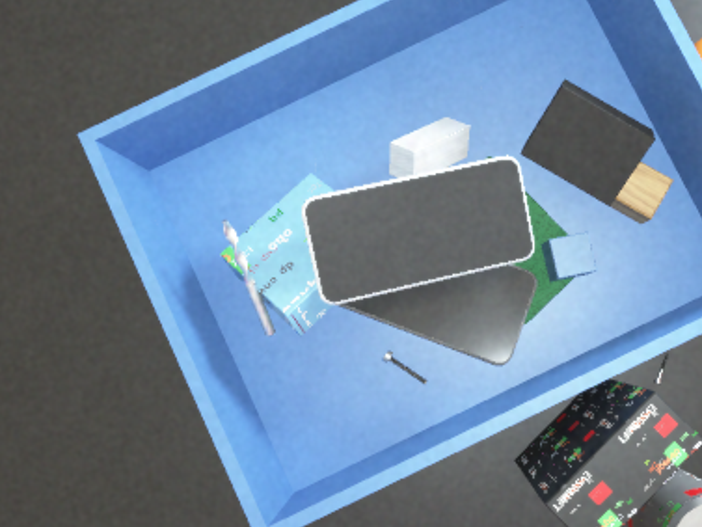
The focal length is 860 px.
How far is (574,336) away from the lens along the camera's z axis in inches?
26.39

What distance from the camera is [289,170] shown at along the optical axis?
69.9cm

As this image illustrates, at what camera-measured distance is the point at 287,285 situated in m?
0.593

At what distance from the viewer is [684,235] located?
669mm

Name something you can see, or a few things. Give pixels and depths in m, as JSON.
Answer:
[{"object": "block", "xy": [429, 148], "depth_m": 0.633}, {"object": "box", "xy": [587, 142], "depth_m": 0.598}]

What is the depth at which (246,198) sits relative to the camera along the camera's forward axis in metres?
0.700

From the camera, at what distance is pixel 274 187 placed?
0.699m

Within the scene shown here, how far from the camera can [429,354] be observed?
2.227ft

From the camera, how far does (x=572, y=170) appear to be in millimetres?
607
